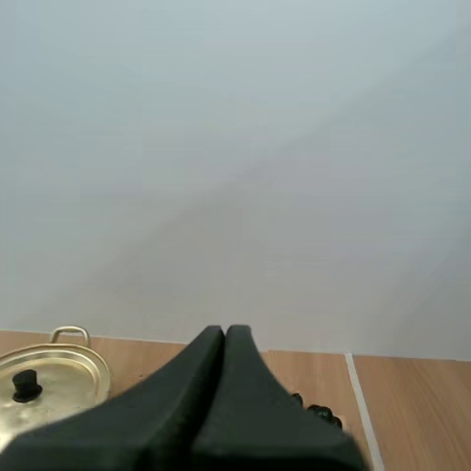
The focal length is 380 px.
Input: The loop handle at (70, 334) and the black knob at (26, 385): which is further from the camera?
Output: loop handle
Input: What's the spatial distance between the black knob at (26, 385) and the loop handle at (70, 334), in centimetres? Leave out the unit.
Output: 23.2
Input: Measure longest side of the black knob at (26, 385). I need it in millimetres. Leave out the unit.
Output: 34
